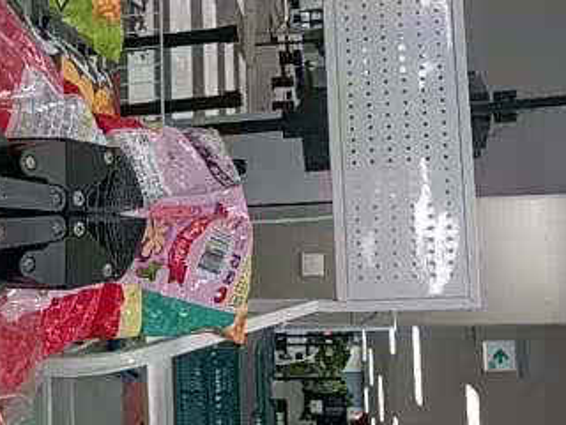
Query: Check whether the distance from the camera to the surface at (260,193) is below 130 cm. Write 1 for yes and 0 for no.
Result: 0
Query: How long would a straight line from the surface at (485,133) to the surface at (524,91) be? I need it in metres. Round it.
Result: About 1.66 m, straight-line.
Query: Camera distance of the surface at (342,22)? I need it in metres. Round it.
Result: That's 0.55 m.
